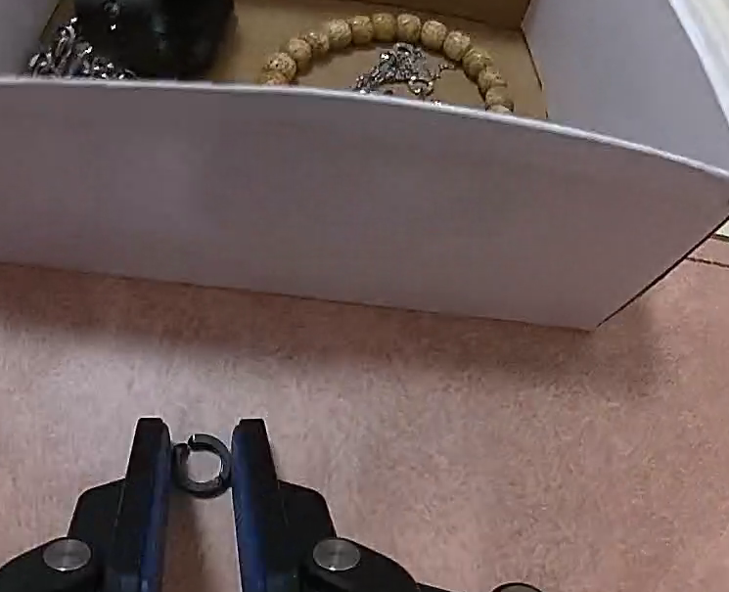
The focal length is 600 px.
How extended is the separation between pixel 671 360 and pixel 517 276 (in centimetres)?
6.9

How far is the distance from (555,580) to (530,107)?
0.457ft

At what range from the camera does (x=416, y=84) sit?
0.594ft

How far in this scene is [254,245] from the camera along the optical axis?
12.2 cm

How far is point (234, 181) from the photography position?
0.330ft

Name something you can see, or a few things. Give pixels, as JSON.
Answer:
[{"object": "small dark ring", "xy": [201, 462]}, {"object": "bead bracelet", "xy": [399, 43]}]

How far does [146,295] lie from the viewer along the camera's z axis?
138 mm

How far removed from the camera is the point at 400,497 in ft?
0.431

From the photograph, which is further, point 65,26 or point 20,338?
point 65,26

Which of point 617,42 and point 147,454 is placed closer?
point 147,454

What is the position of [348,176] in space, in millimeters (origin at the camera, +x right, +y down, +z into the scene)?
(-2, -20, 100)

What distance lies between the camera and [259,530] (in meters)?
0.081

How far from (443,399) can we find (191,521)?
64 mm

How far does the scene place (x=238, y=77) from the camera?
6.70 inches

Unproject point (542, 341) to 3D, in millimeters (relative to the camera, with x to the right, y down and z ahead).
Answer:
(48, 12, 155)

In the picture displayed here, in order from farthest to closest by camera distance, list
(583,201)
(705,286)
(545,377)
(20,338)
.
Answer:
(705,286), (545,377), (20,338), (583,201)

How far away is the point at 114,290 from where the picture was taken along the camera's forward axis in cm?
13.7

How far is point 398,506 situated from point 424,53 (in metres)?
0.138
